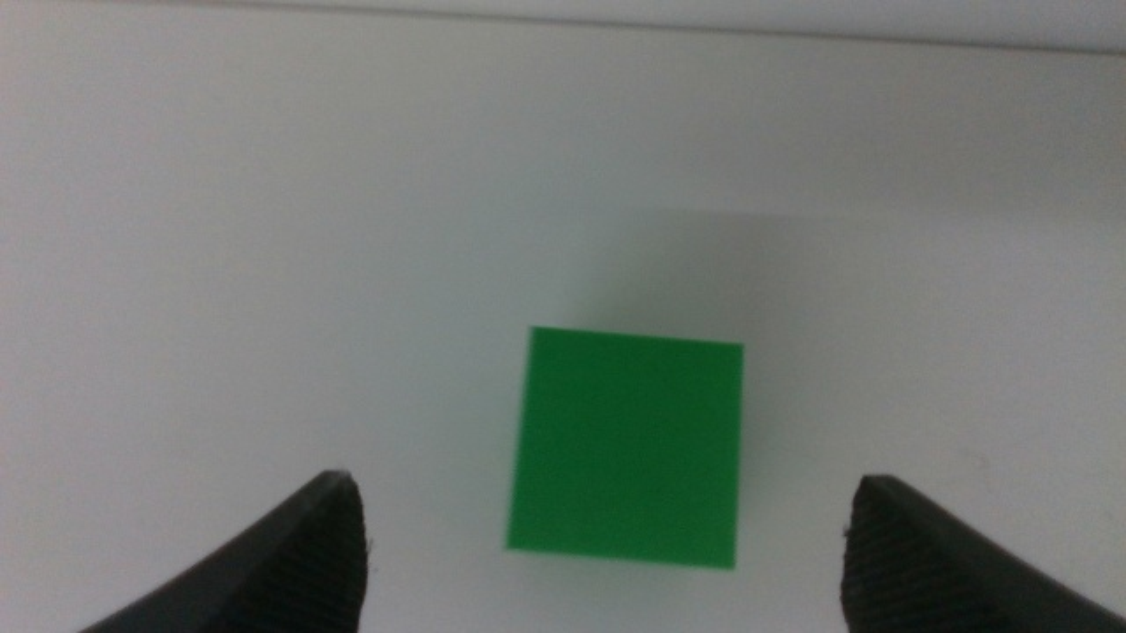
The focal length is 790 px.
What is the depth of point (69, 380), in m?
0.229
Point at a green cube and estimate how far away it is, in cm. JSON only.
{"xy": [628, 447], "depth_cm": 17.8}
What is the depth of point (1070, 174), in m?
0.248
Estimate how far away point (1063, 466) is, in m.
0.223
